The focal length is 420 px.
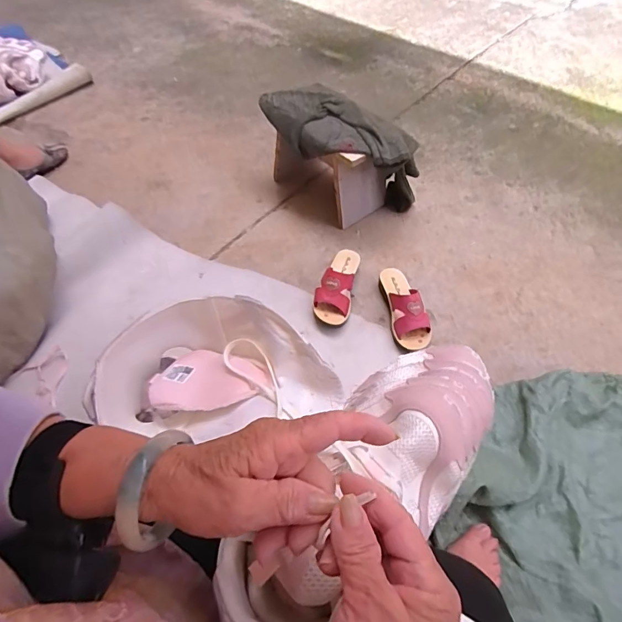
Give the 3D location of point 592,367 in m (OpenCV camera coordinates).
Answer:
(0.610, 0.122, 0.917)

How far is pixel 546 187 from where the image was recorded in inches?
51.57

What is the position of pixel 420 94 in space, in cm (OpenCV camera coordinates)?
(42.0, -83.1, 162.5)

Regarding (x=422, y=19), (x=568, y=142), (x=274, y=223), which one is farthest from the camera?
(x=422, y=19)

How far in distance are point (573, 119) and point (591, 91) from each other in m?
0.276

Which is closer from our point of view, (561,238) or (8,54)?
(561,238)

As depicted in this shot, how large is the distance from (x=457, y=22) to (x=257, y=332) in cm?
224.0

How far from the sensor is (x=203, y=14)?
204.3 centimetres

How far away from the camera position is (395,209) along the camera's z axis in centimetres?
121.5

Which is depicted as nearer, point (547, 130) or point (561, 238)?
point (561, 238)

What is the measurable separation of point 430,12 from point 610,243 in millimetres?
1608

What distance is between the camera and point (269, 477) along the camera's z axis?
0.763ft

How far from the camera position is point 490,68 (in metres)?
1.754

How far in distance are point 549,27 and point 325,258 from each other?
1.826 metres

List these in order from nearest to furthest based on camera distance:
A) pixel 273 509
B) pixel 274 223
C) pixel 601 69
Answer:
pixel 273 509
pixel 274 223
pixel 601 69

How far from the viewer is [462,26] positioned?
2.000 metres

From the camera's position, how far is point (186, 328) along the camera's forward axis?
45.0 cm

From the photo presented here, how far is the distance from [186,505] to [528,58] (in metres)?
2.189

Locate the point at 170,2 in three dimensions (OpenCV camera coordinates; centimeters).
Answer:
(-70.2, -154.7, 212.7)

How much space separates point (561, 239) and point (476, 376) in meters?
0.945

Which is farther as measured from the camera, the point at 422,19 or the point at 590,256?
the point at 422,19

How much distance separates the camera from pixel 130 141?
4.602 feet

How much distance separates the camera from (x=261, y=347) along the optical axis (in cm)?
42.0
